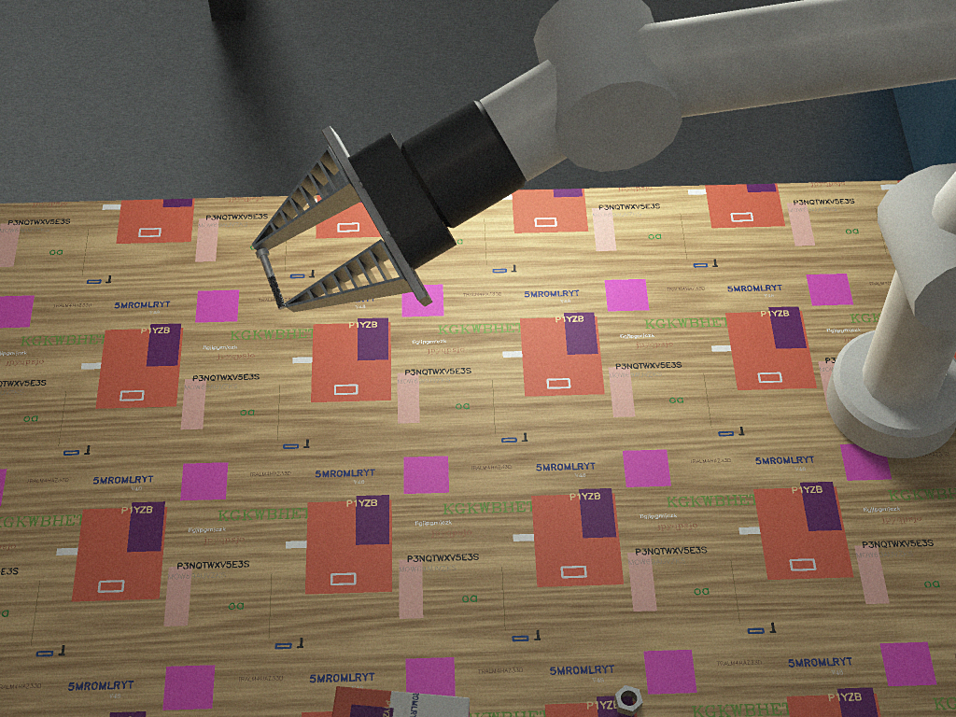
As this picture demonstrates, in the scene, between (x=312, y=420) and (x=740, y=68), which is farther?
(x=312, y=420)

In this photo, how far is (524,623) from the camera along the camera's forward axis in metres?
1.072

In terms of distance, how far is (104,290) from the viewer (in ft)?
4.059

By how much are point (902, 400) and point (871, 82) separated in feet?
0.983

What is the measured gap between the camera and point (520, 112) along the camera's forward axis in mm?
916

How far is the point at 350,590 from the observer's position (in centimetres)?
108.6

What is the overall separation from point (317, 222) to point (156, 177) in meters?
1.619

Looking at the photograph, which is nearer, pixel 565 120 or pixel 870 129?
pixel 565 120

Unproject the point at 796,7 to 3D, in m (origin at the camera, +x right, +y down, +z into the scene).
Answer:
(0.178, -0.197, 0.900)

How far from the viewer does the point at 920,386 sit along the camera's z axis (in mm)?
1108

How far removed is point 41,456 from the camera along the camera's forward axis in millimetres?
1148

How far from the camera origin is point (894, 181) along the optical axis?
1.305 m

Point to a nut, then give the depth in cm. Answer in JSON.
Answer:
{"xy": [628, 693], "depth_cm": 103.8}

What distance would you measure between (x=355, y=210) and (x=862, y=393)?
0.423 metres

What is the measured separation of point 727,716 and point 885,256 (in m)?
0.415

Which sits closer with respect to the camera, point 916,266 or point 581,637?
point 916,266

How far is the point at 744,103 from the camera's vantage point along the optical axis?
915 mm

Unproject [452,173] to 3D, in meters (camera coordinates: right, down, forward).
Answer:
(-0.015, -0.106, 0.917)
